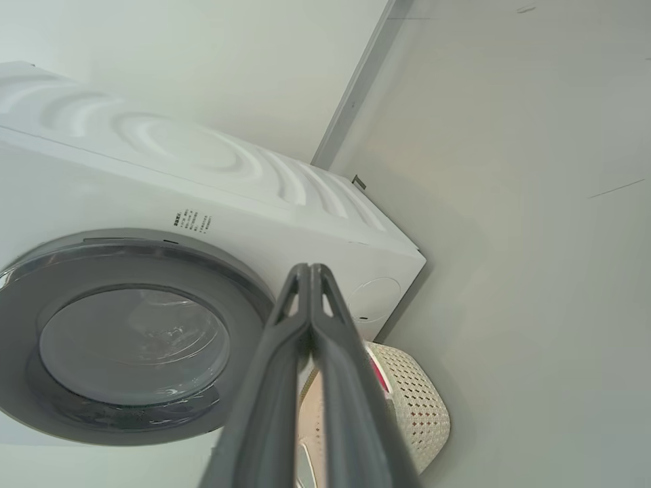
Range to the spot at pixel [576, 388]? Roughly 15.2 inches.
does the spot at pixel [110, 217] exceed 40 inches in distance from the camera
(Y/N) N.
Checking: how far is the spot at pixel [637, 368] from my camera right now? Roughly 13.7 inches.
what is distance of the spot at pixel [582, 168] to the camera Roughly 18.3 inches.
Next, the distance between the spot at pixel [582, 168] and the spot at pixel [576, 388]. Roughly 11.1 inches.
